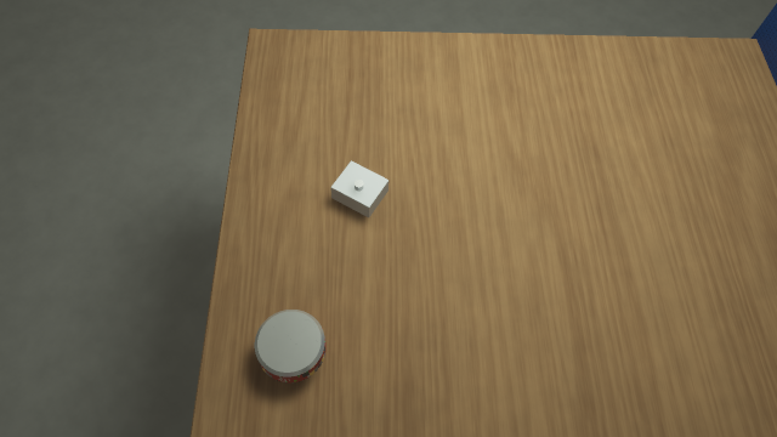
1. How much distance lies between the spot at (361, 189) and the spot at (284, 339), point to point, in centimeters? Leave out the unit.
24
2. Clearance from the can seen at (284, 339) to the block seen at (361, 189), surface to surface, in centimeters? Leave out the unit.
17
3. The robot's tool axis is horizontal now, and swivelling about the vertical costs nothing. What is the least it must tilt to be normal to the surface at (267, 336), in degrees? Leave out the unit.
90
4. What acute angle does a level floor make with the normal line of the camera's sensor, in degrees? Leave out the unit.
60
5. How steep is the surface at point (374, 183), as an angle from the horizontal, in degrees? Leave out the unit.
0
